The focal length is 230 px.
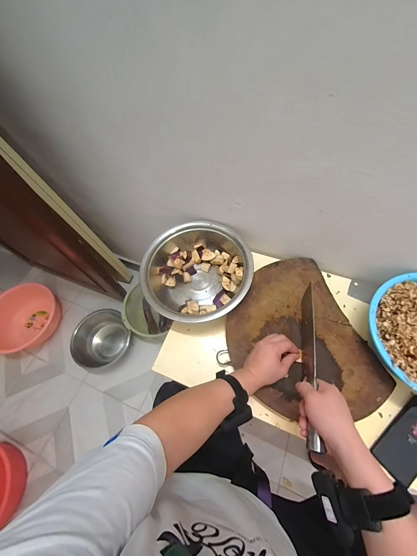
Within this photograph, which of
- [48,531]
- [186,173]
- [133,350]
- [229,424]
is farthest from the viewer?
[133,350]

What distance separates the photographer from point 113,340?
1090 millimetres

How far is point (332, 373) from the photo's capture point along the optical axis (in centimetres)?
48.8

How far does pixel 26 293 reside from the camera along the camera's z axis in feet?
3.560

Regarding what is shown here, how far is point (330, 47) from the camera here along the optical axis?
0.283m

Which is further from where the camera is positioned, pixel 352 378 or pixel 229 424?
pixel 352 378

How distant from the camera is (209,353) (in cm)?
56.2

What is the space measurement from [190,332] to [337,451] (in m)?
0.375

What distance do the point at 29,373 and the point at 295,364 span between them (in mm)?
1140

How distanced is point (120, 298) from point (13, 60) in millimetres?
839

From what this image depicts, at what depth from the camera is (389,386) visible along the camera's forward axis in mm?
467

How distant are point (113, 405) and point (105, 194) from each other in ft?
3.105

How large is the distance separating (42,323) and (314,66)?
4.517ft

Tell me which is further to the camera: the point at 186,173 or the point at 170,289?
the point at 170,289

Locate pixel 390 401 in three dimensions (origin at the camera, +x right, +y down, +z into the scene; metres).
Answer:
(0.393, 0.266, 0.488)

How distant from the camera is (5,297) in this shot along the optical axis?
1052mm

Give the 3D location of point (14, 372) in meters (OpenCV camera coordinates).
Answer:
(-0.883, 0.429, 1.030)

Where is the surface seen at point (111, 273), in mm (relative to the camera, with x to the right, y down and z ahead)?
(-440, -20, 1024)

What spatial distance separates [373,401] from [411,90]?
0.518 meters

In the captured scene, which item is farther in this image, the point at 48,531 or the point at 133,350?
the point at 133,350

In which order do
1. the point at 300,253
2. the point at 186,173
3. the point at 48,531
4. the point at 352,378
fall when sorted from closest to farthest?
the point at 48,531
the point at 352,378
the point at 186,173
the point at 300,253

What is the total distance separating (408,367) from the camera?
42.3 cm

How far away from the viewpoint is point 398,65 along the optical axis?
0.878 ft
